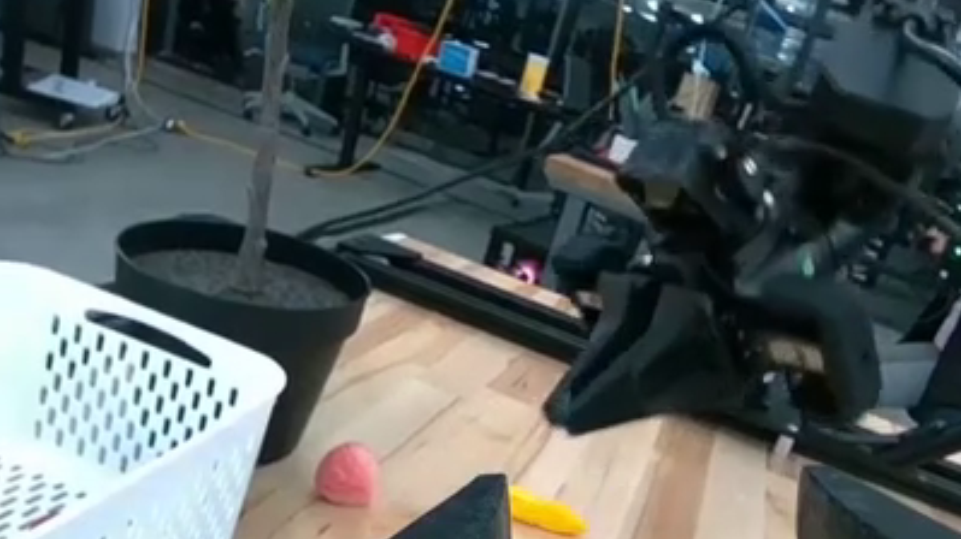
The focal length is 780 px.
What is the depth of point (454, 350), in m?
0.635
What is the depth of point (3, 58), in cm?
344.4
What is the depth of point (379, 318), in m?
0.644
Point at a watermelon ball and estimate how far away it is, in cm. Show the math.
Position in the image: (348, 468)
Endpoints: (345, 443), (345, 504)
Size in the image = 504 - 443 = 61 px
True size ≈ 3.1 cm
Distance from the camera = focal length · true size / size in the image = 780 · 3.1 / 61 = 39.6 cm
